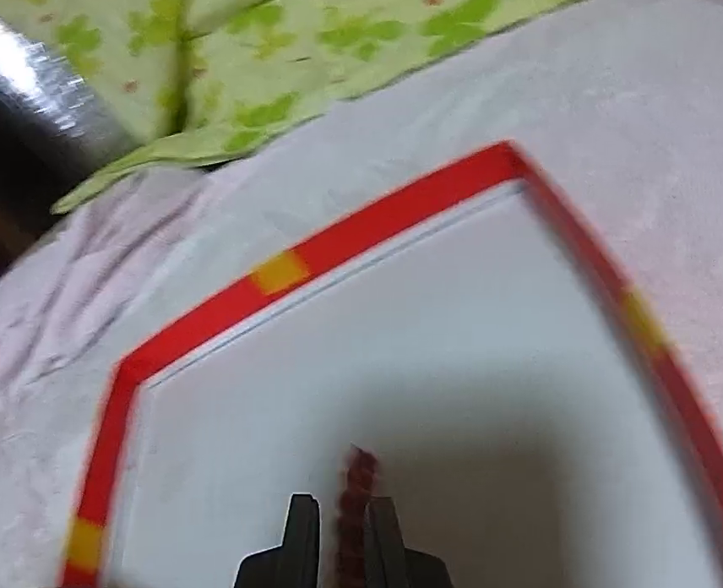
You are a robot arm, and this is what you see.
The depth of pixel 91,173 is 0.971 metres.
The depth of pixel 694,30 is 0.300 metres.
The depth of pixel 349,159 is 0.410 metres.
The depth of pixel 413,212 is 0.264 metres.
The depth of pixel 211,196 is 0.542 metres.
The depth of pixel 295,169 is 0.460 metres.
